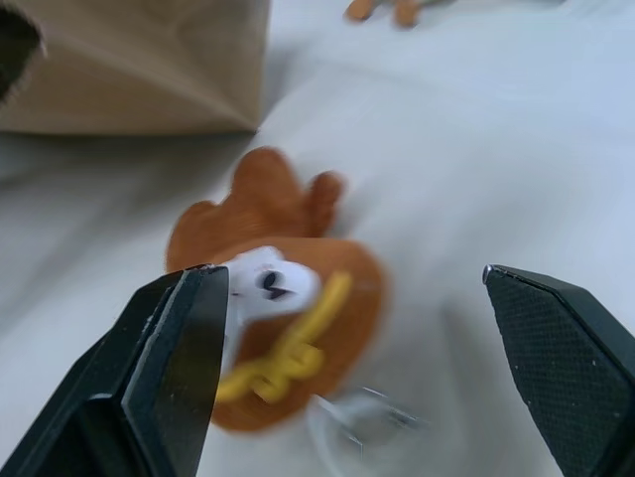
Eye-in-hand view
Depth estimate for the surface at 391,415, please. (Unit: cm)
11.0
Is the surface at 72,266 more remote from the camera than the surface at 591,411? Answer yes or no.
yes
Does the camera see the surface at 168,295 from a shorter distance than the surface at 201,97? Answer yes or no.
yes
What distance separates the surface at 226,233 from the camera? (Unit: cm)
13.5
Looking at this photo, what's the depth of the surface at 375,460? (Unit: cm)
10.5
